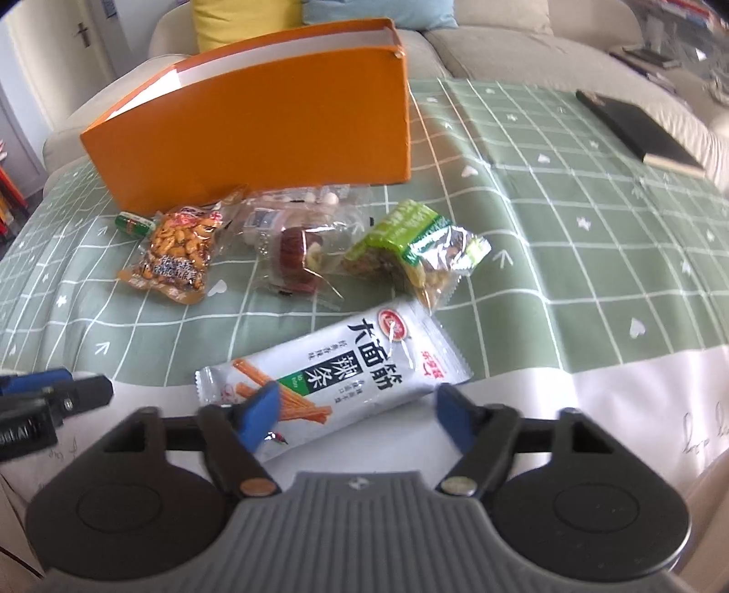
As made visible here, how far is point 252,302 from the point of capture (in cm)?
21.1

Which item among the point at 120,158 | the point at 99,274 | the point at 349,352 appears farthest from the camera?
the point at 99,274

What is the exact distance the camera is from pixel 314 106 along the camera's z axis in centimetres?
21.1

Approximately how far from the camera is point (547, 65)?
0.476 metres

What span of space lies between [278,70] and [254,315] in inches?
6.60

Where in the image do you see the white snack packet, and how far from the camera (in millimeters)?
[337, 381], 166 millimeters

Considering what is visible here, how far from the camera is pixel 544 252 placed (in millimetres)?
212

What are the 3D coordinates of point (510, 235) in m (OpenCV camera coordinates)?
(0.101, -0.049, 0.212)

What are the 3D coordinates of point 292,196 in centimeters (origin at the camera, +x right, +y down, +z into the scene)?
(-5.4, -8.8, 25.9)

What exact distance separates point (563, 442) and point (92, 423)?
0.252 metres

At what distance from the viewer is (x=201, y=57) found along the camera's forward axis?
32.2 centimetres

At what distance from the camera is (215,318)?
0.208 metres

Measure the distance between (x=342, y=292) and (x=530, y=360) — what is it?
11.6cm

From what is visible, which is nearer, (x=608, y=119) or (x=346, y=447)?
(x=346, y=447)

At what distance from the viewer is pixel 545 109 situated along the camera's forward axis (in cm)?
35.3

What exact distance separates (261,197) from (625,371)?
0.289 m

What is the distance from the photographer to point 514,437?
75mm

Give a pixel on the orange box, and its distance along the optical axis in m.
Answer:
(255, 123), 0.221 m

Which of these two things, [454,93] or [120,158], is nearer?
[120,158]
